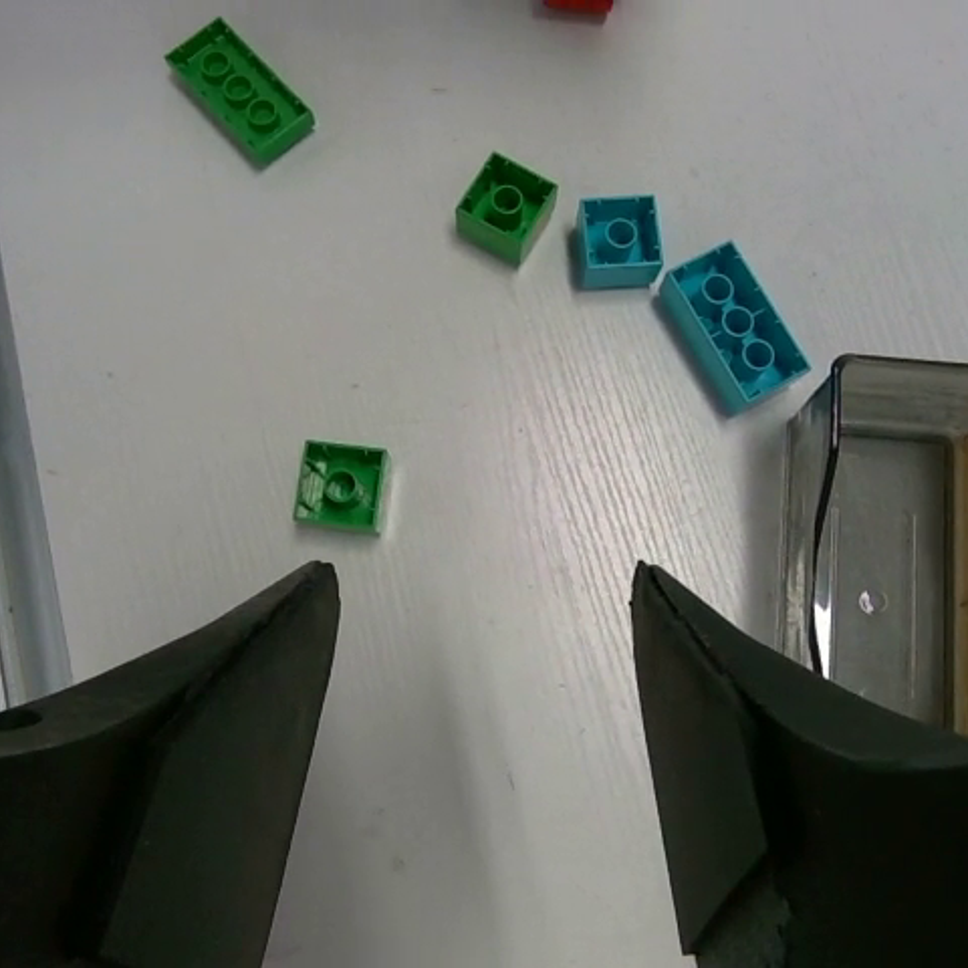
Q: With the cyan lego at (724, 317) as the goal, is the required motion of the green lego at (505, 210) to the left or to the right in the image?
[A] right
[B] left
A: [A]
Q: Is the gap between the gripper fingertips and the small green brick at (343, 478) at most 12 centimeters, measured in a straight line?
[A] No
[B] Yes
A: [A]
Q: is the small green brick at (343, 478) down or up from the green lego at (505, 210) in the frame
[A] down
[B] up
A: [A]
Q: To place the small green brick at (343, 478) at the cyan lego at (724, 317), would a person move it down or up in the picture?
[A] down
[B] up
A: [B]
